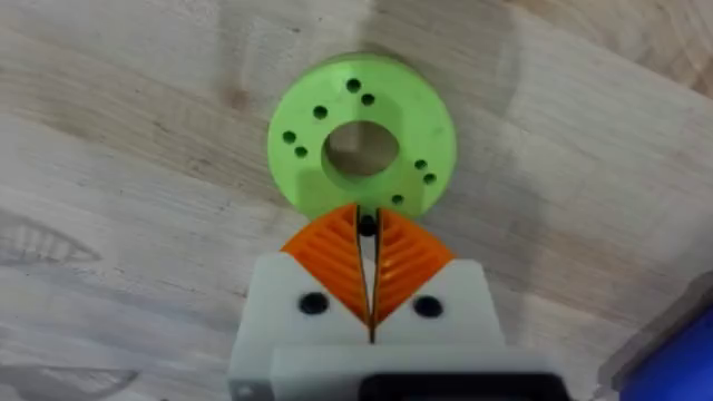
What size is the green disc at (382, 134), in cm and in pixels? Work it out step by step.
Real size ≈ 8.4 cm
Opposite edges: (268, 136), (454, 134)
Apparent size = √((454 − 268)² + (136 − 134)²) = 186 px
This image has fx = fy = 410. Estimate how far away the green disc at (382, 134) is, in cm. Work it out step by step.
Distance from the camera = focal length × real size / apparent size = 410 × 8.4 / 186 = 18.5 cm
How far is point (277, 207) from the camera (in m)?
0.228
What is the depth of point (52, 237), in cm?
24.2
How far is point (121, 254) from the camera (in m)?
0.247
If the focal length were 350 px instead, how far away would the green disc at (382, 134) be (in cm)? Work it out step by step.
Distance from the camera = focal length × real size / apparent size = 350 × 8.4 / 186 = 15.8 cm
